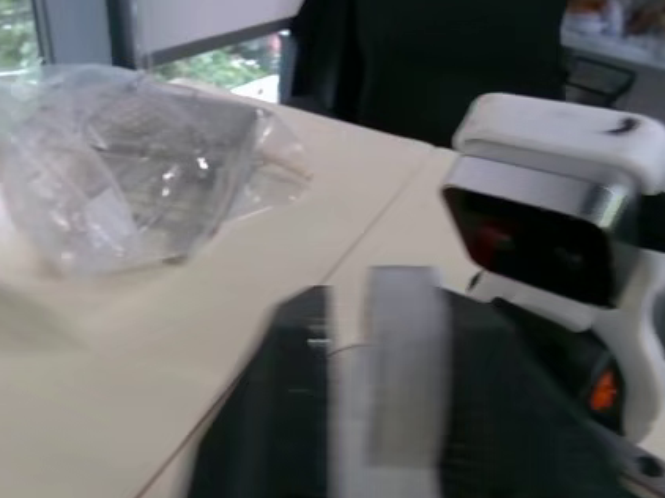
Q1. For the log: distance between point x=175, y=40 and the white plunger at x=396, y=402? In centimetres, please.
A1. 117.4 cm

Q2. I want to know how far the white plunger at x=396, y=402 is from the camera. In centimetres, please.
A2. 8.1 cm

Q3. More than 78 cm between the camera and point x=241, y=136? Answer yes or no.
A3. No

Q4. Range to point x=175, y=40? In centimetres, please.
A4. 114.1 cm

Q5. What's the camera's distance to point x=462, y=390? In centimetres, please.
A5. 7.3 cm

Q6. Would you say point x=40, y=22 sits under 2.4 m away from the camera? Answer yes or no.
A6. Yes

